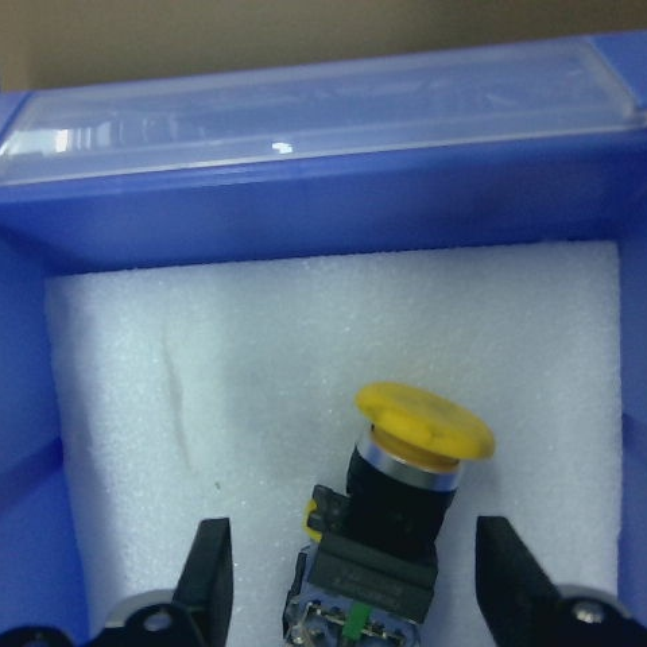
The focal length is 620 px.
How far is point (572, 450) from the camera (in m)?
0.185
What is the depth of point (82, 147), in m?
0.154
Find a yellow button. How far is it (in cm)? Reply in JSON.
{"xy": [421, 425], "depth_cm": 15.3}
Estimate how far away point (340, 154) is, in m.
0.146
